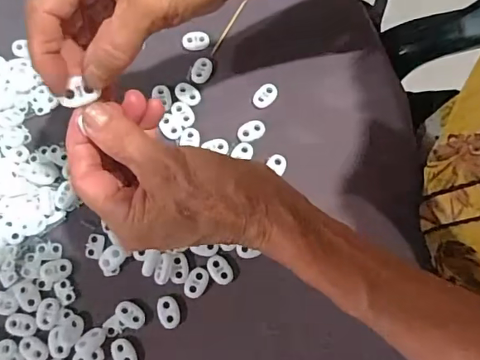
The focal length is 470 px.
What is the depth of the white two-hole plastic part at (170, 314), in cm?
34.3
